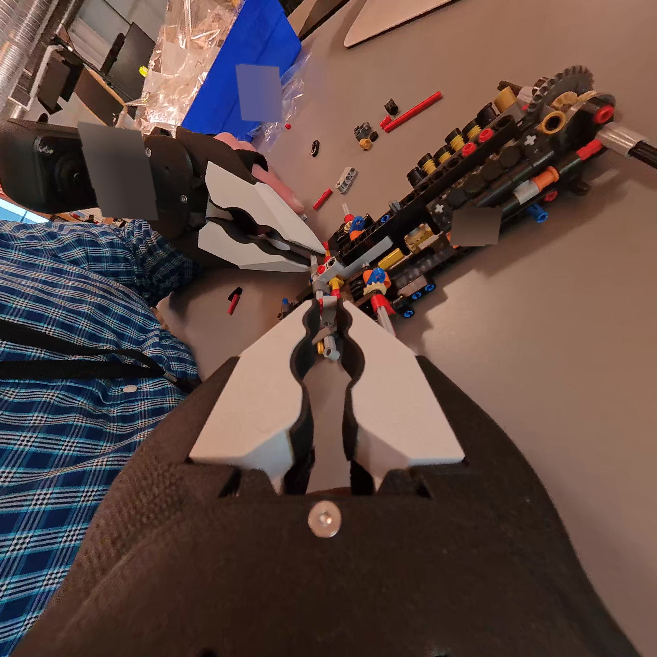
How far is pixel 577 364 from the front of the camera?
0.346 ft

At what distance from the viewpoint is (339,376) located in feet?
0.597

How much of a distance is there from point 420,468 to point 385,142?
26.1cm

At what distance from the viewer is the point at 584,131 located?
0.113m

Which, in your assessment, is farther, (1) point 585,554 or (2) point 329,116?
(2) point 329,116

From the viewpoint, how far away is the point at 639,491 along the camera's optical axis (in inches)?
3.37

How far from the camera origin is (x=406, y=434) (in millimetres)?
69

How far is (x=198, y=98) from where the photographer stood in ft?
1.427

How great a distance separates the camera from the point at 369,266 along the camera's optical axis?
0.163 meters

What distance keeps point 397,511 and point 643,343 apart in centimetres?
11.1

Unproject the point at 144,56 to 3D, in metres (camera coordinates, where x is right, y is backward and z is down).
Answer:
(-3.199, -4.804, -4.744)

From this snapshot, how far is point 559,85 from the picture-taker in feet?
0.396

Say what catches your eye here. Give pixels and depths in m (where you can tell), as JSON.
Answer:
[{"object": "crumpled clear plastic bag", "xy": [184, 60]}, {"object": "long red axle", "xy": [414, 112], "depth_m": 0.219}, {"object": "short red pin", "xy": [322, 198], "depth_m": 0.266}, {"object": "small grey beam", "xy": [346, 179], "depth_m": 0.249}]

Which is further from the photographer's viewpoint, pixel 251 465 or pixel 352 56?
pixel 352 56

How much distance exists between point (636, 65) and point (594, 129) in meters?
0.056

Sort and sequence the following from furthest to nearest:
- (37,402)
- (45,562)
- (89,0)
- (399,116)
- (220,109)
(89,0) → (220,109) → (399,116) → (37,402) → (45,562)

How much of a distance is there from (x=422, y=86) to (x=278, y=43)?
421mm

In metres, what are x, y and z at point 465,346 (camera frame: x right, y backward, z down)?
(0.067, -0.135, 0.009)
